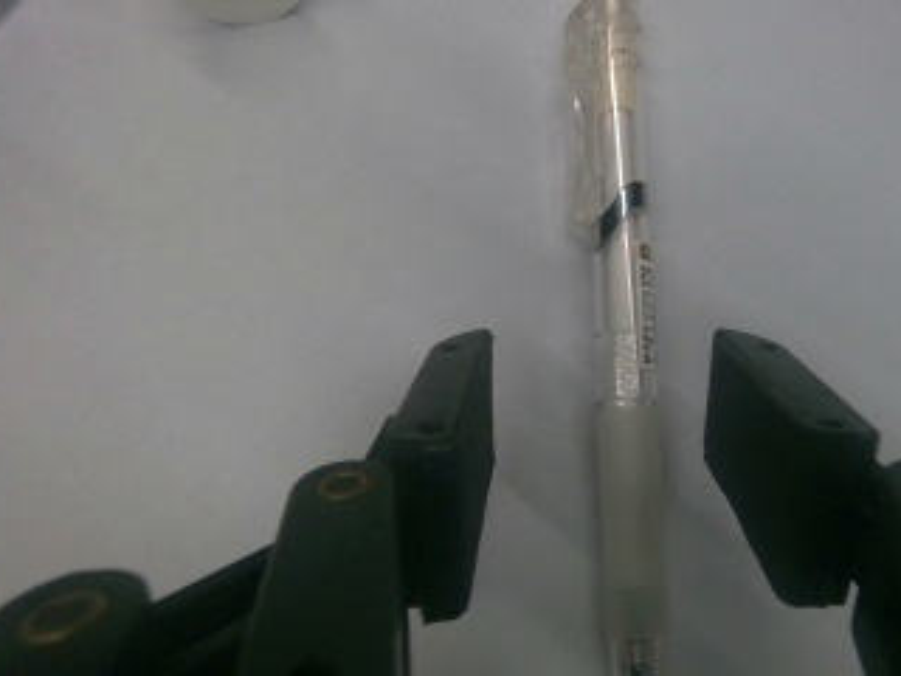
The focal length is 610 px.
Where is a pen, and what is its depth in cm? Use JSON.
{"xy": [637, 637], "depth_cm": 10.2}
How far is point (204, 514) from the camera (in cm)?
10.9
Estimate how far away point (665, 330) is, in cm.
12.0
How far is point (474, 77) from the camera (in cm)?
12.9
